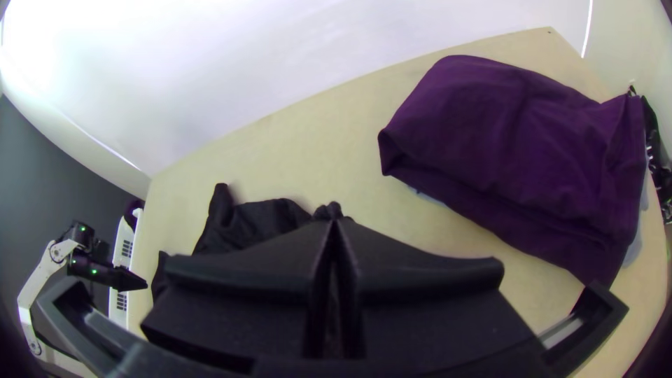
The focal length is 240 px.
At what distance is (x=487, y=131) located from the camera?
19.2 centimetres

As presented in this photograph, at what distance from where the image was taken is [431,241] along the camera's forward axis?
0.231 metres

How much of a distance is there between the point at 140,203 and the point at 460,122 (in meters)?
1.103

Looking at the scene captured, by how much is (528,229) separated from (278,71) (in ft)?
1.790

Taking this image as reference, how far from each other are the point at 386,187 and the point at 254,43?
40.8 cm

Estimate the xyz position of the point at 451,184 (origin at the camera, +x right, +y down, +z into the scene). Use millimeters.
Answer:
(111, 23, 213)

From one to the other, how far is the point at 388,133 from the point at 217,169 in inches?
15.88

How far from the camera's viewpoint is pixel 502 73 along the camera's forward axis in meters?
0.200

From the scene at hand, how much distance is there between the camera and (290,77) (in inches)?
21.08

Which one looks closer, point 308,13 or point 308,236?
point 308,236

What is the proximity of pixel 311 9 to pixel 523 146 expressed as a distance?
0.420 m

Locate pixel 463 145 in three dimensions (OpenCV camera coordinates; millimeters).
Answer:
(117, -13, 200)

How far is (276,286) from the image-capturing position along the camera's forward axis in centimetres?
3.6

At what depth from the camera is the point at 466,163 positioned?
197 millimetres

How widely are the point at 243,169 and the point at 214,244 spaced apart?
0.153 metres

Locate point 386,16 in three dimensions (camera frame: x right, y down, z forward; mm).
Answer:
(99, -284, 407)

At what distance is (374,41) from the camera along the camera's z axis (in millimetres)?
456

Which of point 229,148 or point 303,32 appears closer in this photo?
point 303,32

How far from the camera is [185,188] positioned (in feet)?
1.699

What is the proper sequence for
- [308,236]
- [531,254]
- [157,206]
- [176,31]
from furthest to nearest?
[157,206] > [176,31] > [531,254] > [308,236]

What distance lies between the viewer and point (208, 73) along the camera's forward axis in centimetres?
51.0

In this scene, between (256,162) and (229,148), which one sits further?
(229,148)

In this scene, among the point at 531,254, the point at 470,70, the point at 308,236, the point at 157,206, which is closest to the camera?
the point at 308,236
